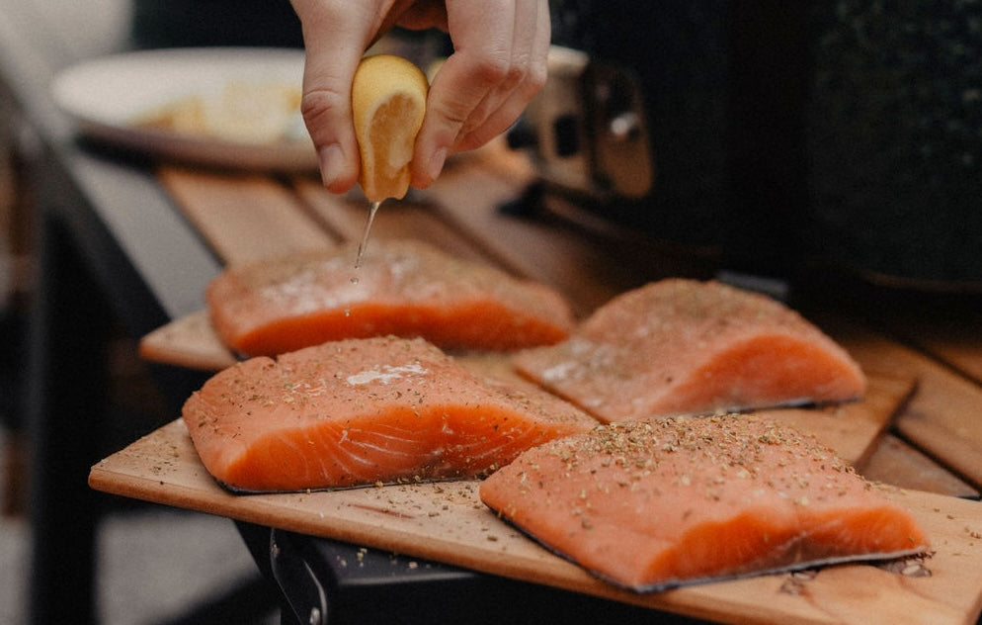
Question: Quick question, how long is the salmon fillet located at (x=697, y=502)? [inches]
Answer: approx. 5.2 in

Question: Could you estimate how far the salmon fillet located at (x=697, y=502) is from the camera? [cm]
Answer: approx. 47.0 cm

